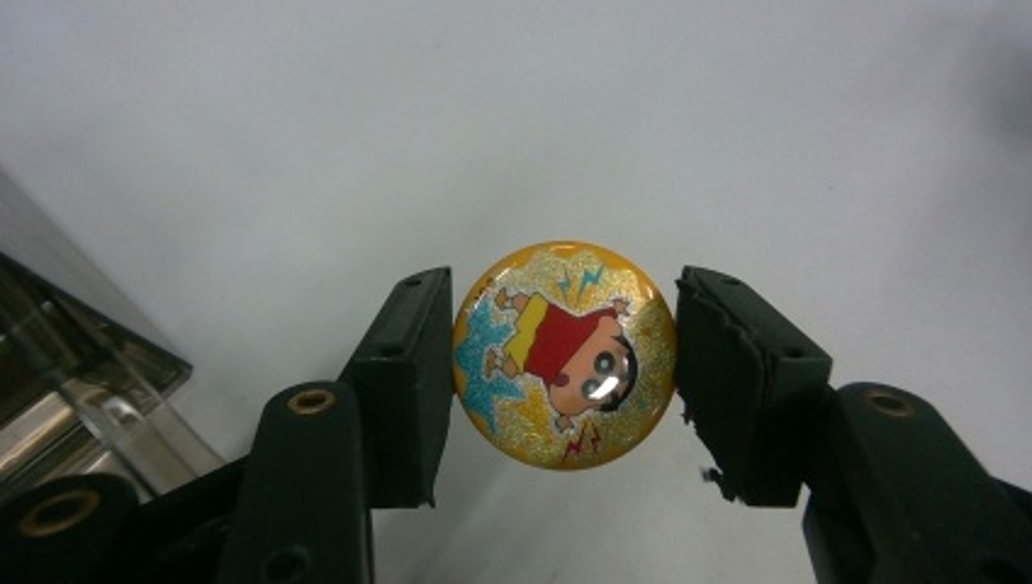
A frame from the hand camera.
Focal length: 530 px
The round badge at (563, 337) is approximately 0.038m in width.
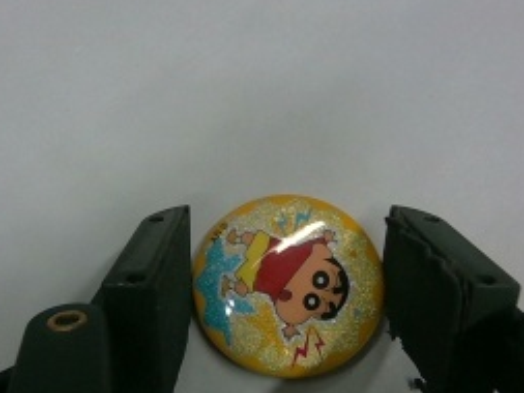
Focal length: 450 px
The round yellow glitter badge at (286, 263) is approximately 0.039m in width.
